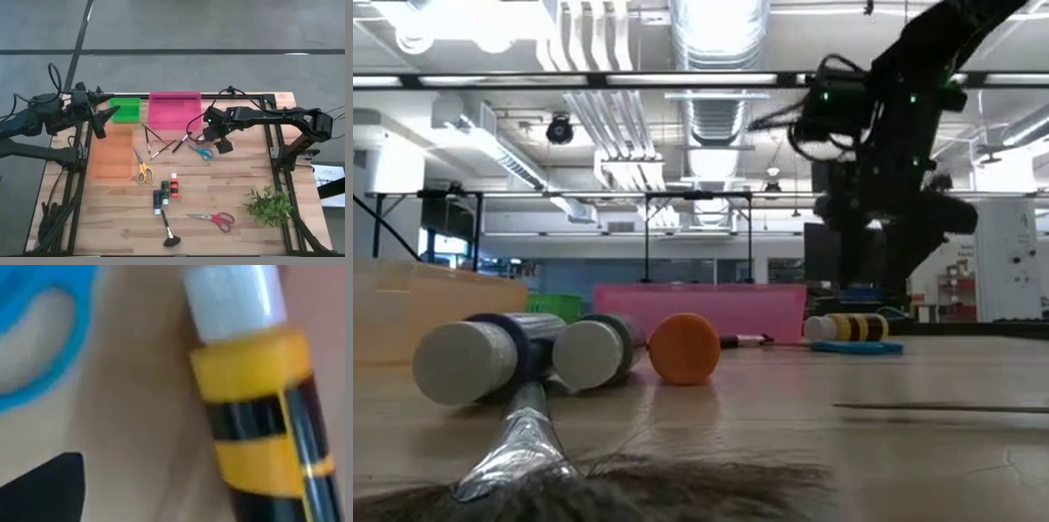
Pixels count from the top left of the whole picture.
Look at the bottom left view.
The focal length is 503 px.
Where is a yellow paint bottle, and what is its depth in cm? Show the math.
Position in the image: (269, 466)
Edges: (212, 434), (320, 405)
Apparent size = √((320 - 212)² + (434 - 405)²) = 112 px
Physical size ≈ 3.3 cm
Depth = focal length × physical size / apparent size = 503 × 3.3 / 112 = 14.8 cm
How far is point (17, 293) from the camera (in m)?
0.146
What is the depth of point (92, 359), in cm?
16.1
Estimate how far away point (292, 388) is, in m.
0.142
